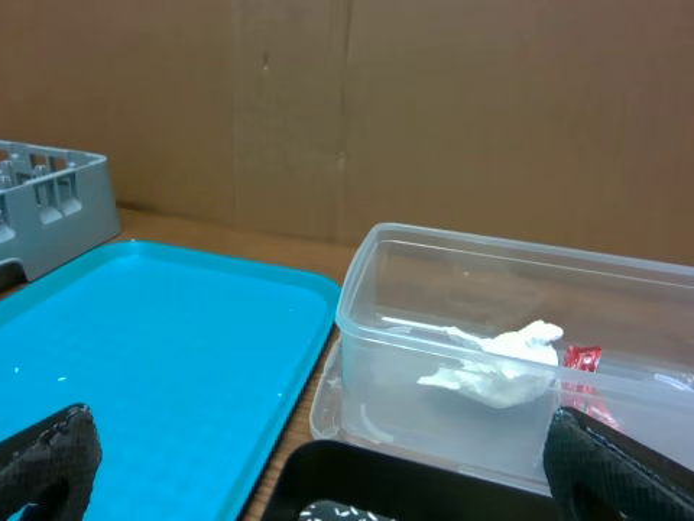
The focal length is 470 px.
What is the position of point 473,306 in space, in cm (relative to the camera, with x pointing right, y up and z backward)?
(12.0, -4.4, -45.8)

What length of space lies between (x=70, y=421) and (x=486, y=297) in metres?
0.41

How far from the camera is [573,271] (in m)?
0.42

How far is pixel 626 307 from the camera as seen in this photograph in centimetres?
42.5

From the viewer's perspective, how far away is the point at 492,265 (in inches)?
17.15

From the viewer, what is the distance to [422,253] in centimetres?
43.7

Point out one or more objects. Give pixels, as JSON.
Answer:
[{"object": "tub", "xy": [555, 348]}]

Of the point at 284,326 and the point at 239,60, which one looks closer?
the point at 284,326

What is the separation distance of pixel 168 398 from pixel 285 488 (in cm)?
13.5

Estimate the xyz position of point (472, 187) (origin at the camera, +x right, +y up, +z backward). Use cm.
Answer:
(15.1, 8.9, -58.1)

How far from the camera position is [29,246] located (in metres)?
0.48

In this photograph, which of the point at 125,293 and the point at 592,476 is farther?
the point at 125,293

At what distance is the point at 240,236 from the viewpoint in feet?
2.12

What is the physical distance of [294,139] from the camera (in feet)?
1.99

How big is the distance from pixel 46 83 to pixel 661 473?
827mm

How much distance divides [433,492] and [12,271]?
0.47m

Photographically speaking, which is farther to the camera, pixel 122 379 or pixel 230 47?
pixel 230 47

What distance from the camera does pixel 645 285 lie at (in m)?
0.41
